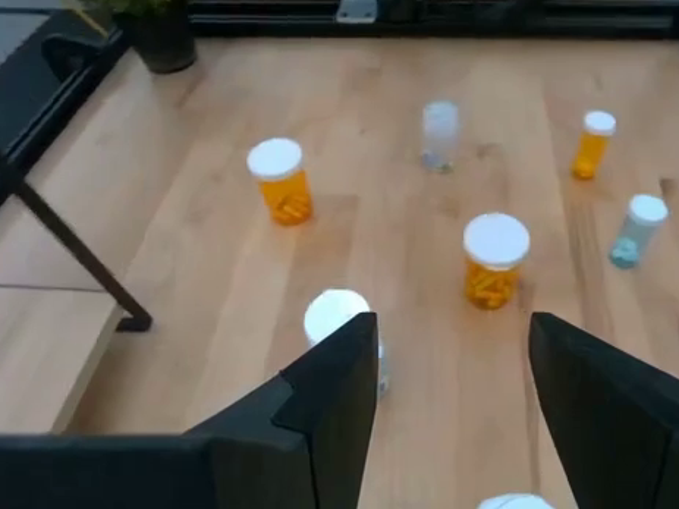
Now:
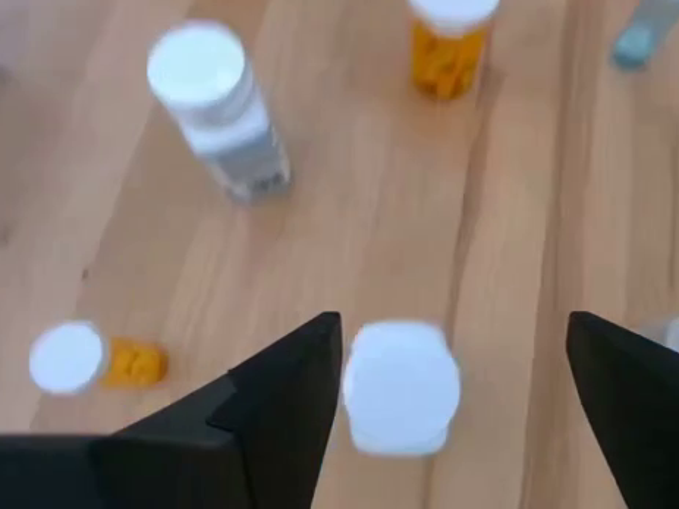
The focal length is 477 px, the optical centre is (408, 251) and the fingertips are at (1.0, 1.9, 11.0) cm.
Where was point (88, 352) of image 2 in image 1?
out of view
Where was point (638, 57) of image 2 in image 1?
[631, 259]
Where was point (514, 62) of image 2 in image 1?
[539, 275]
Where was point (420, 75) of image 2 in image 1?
[472, 294]
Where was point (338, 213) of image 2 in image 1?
[427, 407]
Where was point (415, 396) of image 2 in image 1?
out of view
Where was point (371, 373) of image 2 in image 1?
out of view
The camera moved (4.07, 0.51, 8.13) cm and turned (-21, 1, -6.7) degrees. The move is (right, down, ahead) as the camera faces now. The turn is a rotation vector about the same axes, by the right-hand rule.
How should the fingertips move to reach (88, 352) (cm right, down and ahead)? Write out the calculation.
Same point in image 1: out of view, so can't triangulate
Depth by eye ~ 17.7 cm
Right of the camera = (x - centre x) * depth / focal length = (88 - 408) * 17.7 / 477 = -11.9 cm
Down from the camera = (y - centre y) * depth / focal length = (352 - 251) * 17.7 / 477 = 3.7 cm
Offset = (right, down, depth) - fingertips = (-11.9, 3.7, 17.7) - (1.0, 1.9, 11.0) = (-12.9, 1.8, 6.7) cm
Between the fingers? no
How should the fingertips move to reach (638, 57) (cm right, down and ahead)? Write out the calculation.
Same point in image 1: (631, 259)
Lens distortion: small
Without the rotation = (631, 259) rotated by (21, -1, 6.7) degrees = (640, 106)
Parallax in y = 106 - 57 = 49 px
Pixels from centre = 106 - 251 = -145 px
Depth = (focal length * move down - pixels from centre * move ahead) / parallax = (477 * 0.51 - (-145) * 8.13) / 49 = (243.27 - (-1178.85)) / 49 = 1422.12 / 49 = 29.0 cm
Right of the camera ~ 14.1 cm
Down from the camera ~ -11.9 cm
Offset = (right, down, depth) - fingertips = (14.1, -11.9, 29.0) - (1.0, 1.9, 11.0) = (13.1, -13.8, 18.0) cm
Between the fingers? no
